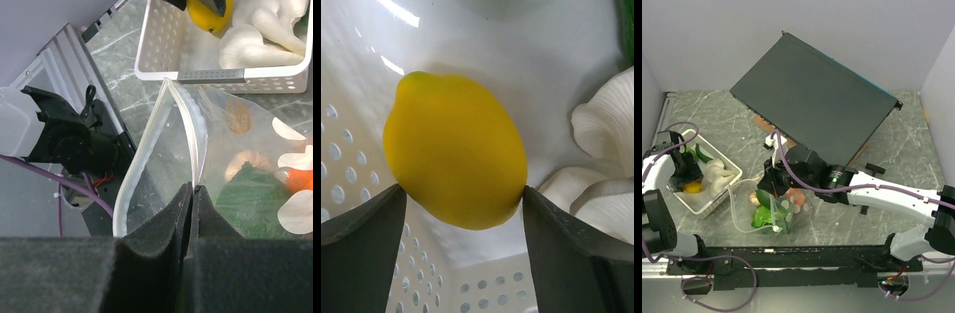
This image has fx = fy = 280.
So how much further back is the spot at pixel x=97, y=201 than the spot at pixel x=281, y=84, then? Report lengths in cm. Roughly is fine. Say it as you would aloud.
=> thirteen centimetres
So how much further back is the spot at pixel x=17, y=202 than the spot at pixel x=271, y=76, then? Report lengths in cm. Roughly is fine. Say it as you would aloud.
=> thirty centimetres
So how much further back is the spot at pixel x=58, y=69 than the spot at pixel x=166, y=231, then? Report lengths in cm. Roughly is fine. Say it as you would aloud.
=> forty-nine centimetres
